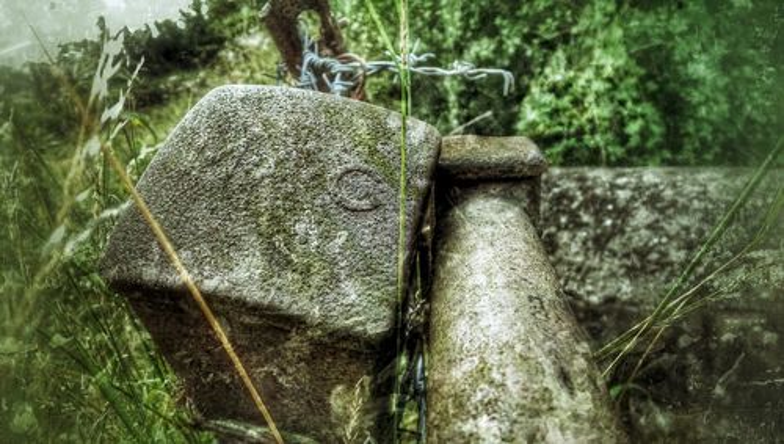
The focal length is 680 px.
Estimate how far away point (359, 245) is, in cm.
53.0
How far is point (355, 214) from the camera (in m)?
0.541
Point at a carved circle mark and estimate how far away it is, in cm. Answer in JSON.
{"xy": [358, 189], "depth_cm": 55.1}
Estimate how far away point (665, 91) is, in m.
0.928
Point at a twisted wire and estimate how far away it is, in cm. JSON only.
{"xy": [359, 69], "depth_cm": 74.8}
